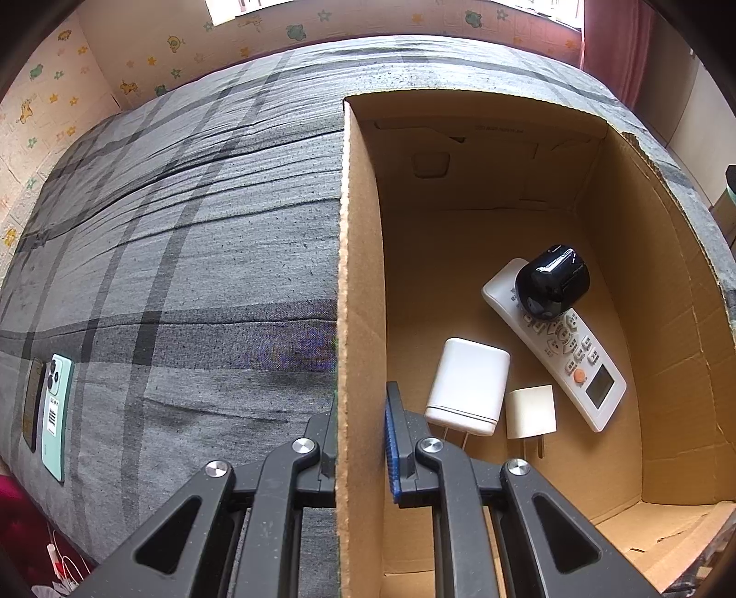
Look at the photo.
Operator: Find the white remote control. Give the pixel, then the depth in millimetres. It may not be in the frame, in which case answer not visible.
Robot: [559, 350], 152 millimeters
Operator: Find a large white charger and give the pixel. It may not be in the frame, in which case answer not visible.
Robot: [467, 387]
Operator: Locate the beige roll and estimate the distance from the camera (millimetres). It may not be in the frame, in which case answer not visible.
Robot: not visible
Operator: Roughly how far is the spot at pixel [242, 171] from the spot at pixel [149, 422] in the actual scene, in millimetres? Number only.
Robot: 301
